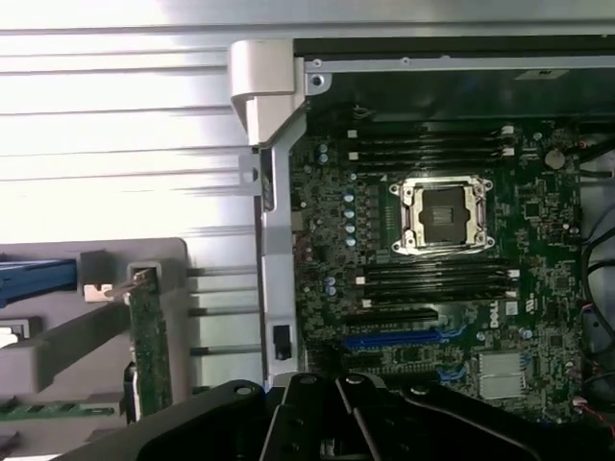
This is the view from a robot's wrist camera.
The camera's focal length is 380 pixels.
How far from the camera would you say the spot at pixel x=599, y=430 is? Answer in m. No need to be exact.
0.37 metres

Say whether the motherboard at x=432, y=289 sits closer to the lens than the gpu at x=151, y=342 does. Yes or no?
no

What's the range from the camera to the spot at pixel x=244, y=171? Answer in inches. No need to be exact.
9 inches

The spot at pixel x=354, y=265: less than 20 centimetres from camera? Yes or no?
no

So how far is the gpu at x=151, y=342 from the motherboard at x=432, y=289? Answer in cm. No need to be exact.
26 centimetres

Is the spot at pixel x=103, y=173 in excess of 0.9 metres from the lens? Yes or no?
no

